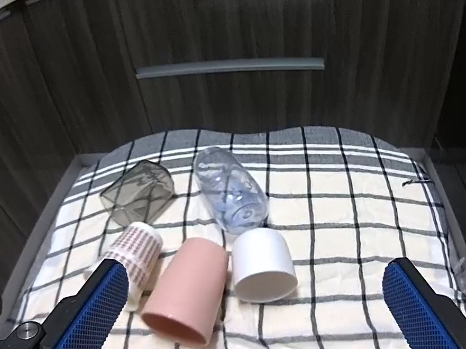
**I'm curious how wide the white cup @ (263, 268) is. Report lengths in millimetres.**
64mm

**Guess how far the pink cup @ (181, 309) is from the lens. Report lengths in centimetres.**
28.3cm

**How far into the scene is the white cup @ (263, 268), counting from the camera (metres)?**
0.314m

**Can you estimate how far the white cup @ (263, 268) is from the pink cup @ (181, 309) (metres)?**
0.091m

